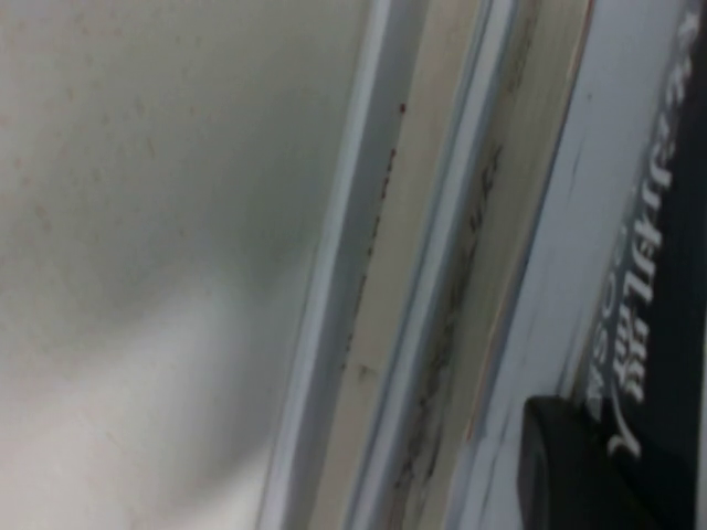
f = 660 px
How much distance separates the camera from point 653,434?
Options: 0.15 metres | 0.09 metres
0.09 metres
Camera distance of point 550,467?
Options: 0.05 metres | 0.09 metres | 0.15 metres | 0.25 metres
0.09 metres
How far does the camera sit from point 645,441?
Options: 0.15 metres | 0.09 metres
0.09 metres
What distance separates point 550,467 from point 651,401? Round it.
0.02 metres
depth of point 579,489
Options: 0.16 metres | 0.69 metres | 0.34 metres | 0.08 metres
0.08 metres
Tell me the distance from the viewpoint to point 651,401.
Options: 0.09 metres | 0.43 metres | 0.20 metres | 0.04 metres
0.09 metres
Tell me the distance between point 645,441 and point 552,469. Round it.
0.02 metres
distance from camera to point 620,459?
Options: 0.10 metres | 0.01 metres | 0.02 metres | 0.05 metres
0.10 metres
